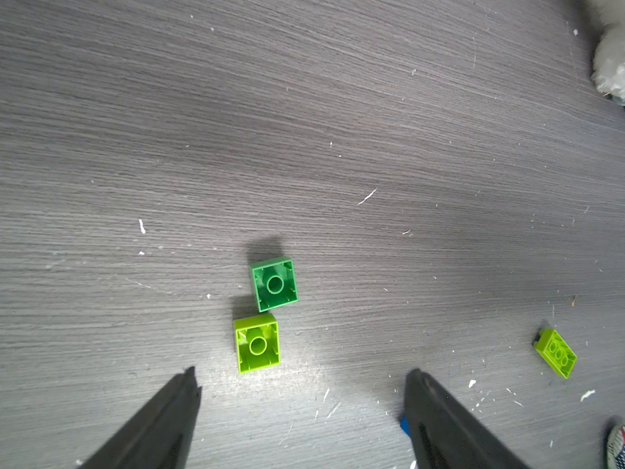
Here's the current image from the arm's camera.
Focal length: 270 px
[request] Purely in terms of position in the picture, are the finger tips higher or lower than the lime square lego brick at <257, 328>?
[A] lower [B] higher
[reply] A
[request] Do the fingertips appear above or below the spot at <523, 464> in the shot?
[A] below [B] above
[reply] B
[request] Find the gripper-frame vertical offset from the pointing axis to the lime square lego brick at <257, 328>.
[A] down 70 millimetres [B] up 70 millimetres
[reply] A
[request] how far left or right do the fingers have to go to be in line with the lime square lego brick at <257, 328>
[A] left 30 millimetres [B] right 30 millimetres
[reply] A
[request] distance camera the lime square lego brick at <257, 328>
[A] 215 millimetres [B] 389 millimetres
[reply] A
